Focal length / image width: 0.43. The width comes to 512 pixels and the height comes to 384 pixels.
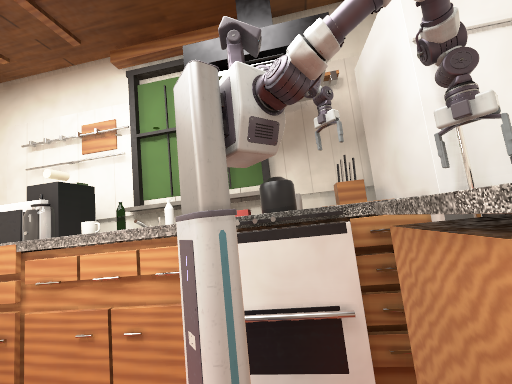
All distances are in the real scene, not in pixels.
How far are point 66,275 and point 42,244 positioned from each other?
261mm

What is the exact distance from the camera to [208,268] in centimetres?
54.1

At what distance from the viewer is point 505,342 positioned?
464 millimetres

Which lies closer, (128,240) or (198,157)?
(198,157)

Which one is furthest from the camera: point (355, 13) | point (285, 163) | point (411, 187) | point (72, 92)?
point (72, 92)

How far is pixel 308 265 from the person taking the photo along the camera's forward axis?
106.6 cm

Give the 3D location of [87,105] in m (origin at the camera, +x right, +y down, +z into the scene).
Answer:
(-1.719, -0.883, 2.368)

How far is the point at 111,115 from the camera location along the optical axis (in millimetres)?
2277

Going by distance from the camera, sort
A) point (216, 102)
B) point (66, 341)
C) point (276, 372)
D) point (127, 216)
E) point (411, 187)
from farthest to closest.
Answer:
point (127, 216) → point (66, 341) → point (411, 187) → point (276, 372) → point (216, 102)

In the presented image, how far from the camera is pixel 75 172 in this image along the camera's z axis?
7.474 ft

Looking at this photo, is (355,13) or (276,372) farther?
(276,372)

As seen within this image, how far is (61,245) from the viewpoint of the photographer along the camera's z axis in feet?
4.581

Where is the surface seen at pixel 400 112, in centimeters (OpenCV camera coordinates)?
(77.3, -42.5, 124.1)

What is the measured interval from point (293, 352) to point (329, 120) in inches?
41.12

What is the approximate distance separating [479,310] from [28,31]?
130.37 inches

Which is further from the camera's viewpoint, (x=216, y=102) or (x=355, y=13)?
(x=216, y=102)

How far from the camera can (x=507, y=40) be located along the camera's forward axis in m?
1.016

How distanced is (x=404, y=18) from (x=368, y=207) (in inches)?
35.85

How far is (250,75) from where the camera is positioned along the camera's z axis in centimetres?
67.1

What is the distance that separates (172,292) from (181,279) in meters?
0.757

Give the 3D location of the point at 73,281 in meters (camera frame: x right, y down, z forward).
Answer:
(-1.100, 0.539, 1.398)

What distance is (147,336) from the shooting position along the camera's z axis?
1249mm

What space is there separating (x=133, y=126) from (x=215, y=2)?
1273mm
